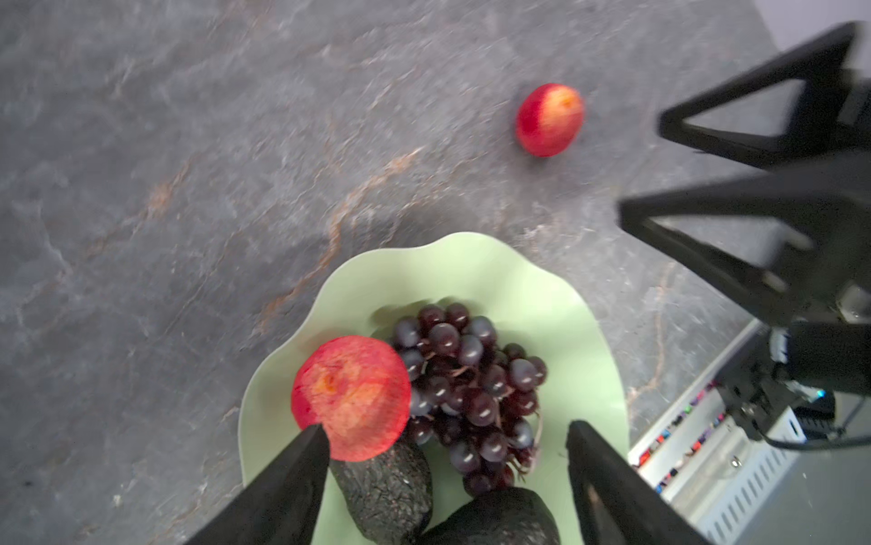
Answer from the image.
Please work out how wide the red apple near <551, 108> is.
0.049 metres
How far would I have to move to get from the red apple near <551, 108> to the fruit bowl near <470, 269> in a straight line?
0.139 metres
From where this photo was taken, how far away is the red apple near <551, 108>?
0.238 metres
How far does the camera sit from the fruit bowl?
0.202 metres
